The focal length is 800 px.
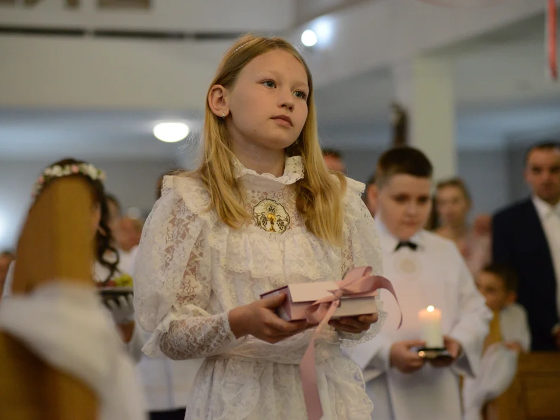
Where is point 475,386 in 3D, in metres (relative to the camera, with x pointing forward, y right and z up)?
(4.05, 0.98, -0.89)

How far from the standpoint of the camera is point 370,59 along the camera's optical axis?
9.39 m

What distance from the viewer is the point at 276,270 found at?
2.05 metres

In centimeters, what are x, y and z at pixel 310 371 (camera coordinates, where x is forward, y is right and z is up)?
(185, 7, -37)

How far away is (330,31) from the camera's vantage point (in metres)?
10.1

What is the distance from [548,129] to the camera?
14798mm

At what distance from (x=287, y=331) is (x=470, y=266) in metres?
4.94

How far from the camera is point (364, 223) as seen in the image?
2295mm

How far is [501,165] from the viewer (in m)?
16.6

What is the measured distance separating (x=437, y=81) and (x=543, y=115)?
227 inches

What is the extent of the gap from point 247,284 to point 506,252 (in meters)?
3.57

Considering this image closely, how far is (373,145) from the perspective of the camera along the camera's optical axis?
16356 millimetres

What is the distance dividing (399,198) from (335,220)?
49.4 inches

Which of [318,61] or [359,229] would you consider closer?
[359,229]

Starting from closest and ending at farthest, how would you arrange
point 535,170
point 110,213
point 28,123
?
point 110,213 → point 535,170 → point 28,123

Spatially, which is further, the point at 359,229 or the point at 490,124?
the point at 490,124

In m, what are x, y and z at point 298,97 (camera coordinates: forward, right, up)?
(2.19, 0.05, 0.31)

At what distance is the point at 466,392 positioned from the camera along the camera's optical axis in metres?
4.16

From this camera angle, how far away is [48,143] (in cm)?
1435

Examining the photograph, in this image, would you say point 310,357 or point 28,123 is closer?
point 310,357

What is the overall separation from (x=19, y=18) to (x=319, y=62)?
398 cm

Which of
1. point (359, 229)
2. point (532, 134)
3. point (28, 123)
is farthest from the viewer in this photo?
point (532, 134)

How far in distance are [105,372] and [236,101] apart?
1.27m
